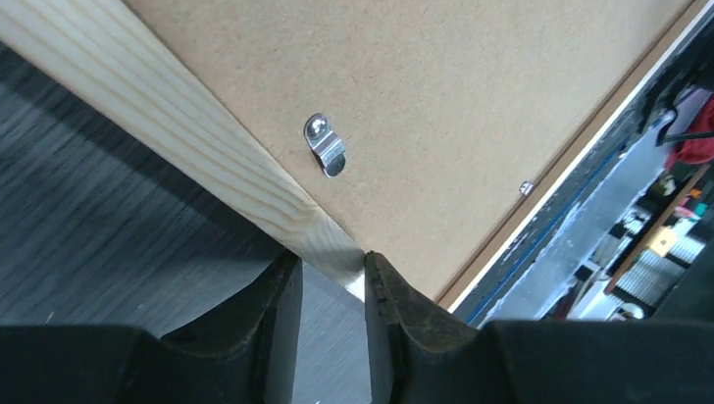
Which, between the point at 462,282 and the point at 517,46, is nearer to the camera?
the point at 517,46

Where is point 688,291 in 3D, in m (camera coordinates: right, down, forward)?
(2.053, 0.556, 2.692)

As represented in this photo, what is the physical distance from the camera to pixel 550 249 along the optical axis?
50.9cm

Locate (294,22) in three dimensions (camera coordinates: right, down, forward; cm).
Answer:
(-1.5, -4.2, 9.8)

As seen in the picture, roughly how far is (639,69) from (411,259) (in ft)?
0.763

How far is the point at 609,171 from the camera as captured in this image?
0.500m

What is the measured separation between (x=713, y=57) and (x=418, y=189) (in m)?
0.445

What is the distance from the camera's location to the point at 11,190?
77mm

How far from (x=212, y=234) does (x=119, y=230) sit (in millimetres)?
27

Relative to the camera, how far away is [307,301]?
17.9cm

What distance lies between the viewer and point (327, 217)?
127 mm

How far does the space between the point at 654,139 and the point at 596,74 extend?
0.418 metres

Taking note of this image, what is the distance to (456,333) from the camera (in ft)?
0.248

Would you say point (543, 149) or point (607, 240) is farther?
point (607, 240)

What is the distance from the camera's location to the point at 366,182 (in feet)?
0.494

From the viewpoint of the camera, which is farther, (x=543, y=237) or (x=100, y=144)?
(x=543, y=237)

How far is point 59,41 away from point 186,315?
93 millimetres

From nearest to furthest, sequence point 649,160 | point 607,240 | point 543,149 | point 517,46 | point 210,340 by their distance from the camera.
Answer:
point 210,340, point 517,46, point 543,149, point 649,160, point 607,240

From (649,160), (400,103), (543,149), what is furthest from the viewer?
(649,160)

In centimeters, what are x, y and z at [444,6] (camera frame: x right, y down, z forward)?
(2.7, -6.1, 13.3)

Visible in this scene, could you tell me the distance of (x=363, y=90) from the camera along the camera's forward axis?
0.413ft

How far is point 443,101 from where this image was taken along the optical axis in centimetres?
16.0

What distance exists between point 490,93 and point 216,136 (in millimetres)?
134
